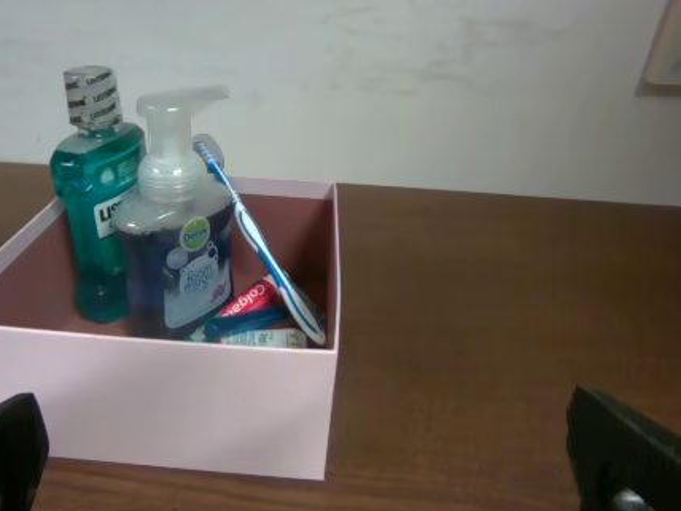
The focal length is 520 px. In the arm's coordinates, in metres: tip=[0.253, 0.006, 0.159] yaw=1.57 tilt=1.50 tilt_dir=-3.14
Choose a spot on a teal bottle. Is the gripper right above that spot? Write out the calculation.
Teal bottle: at (94, 161)
Where the gripper would land: below the picture
Gap right in the picture ≈ -0.123 m
Gap up in the picture ≈ 0.233 m
Picture right, in the arm's axes = (cos(yaw), sin(yaw)) = (cos(1.57), sin(1.57)) = (0.001, 1.000)
Picture up, in the arm's axes = (-sin(yaw), cos(yaw)) = (-1.000, 0.001)
Move = gap right × picture right + gap up × picture up = -0.123 × (0.001, 1.000) + 0.233 × (-1.000, 0.001) = (-0.233, -0.123) m
Target = tip + move = (0.253, 0.006) + (-0.233, -0.123) = (0.020, -0.117) m
Distance to move = √((-0.233)² + (-0.123)²) = 0.263 m
Lined up (within 0.02 m)? 0.263 ≥ 0.02, so no
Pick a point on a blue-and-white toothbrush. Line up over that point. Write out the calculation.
Blue-and-white toothbrush: at (306, 314)
Where the gripper would land: below the picture
Gap right in the picture ≈ 0.013 m
Gap up in the picture ≈ 0.214 m
Picture right, in the arm's axes = (cos(yaw), sin(yaw)) = (cos(1.57), sin(1.57)) = (0.001, 1.000)
Picture up, in the arm's axes = (-sin(yaw), cos(yaw)) = (-1.000, 0.001)
Move = gap right × picture right + gap up × picture up = 0.013 × (0.001, 1.000) + 0.214 × (-1.000, 0.001) = (-0.214, 0.013) m
Target = tip + move = (0.253, 0.006) + (-0.214, 0.013) = (0.039, 0.019) m
Distance to move = √((-0.214)² + 0.013²) = 0.214 m
Lined up before the move (within 0.02 m)? 0.214 ≥ 0.02, so no
